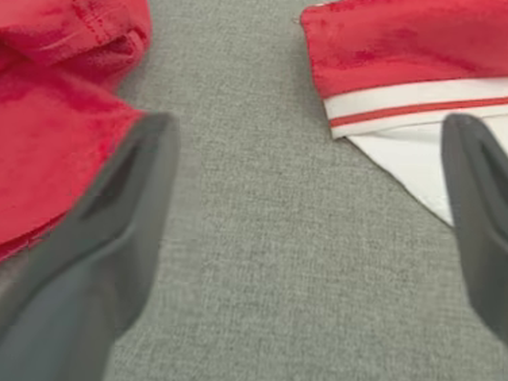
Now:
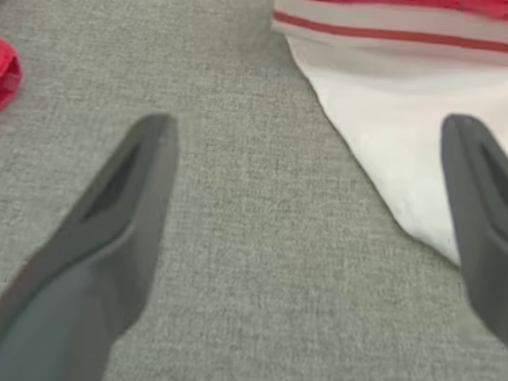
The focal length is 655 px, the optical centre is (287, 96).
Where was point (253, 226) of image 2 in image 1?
[377, 293]
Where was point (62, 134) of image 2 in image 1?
[202, 201]
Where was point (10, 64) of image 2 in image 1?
hidden
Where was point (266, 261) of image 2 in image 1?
[391, 327]
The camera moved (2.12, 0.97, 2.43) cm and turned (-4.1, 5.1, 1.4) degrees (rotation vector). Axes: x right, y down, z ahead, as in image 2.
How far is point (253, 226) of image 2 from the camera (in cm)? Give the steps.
Same point in image 1: (377, 293)
Lens distortion: small
With the camera's turn undone = (377, 293) rotated by (4.1, -5.1, -1.4) degrees = (321, 240)
Shift in x = 321 - 253 = 68 px
Pixels from centre = 321 - 287 = 34 px
Depth = (focal length * move right - pixels from centre * move ahead) / shift = (655 * 2.12 - 34 * 2.43) / 68 = (1388.6 - 82.62) / 68 = 1305.98 / 68 = 19.2 cm
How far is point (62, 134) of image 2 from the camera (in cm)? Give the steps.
Same point in image 1: (202, 201)
Lens distortion: small
With the camera's turn undone = (202, 201) rotated by (4.1, -5.1, -1.4) degrees = (145, 157)
Shift in x = 145 - 62 = 83 px
Pixels from centre = 145 - 287 = -142 px
Depth = (focal length * move right - pixels from centre * move ahead) / shift = (655 * 2.12 - (-142) * 2.43) / 83 = (1388.6 - (-345.06)) / 83 = 1733.66 / 83 = 20.9 cm
